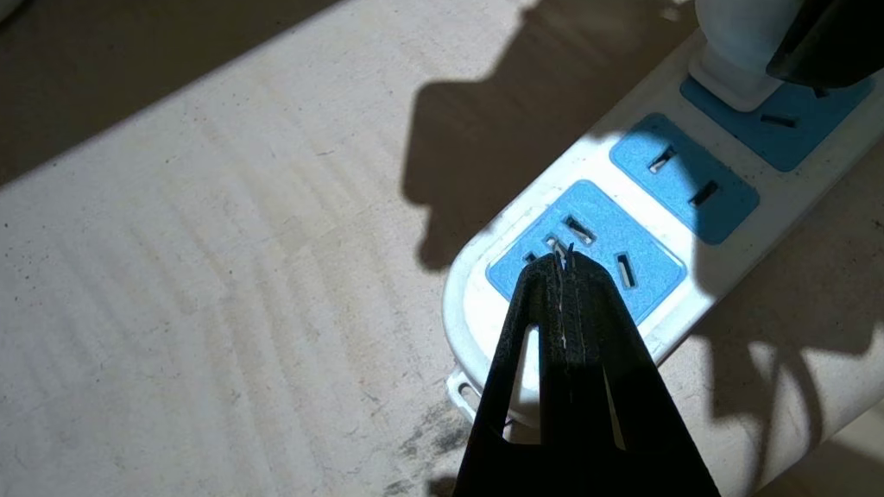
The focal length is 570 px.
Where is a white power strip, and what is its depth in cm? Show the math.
Pixel: (721, 262)
Edges: (621, 100), (766, 252)
Size in the image = √((766 − 621)² + (252 − 100)²) = 210 px
True size ≈ 5.7 cm
Depth = focal length × true size ÷ size in the image = 570 × 5.7 ÷ 210 = 15.5 cm
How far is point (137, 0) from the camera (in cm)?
22.9
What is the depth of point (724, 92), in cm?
15.1
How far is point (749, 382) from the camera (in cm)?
16.8
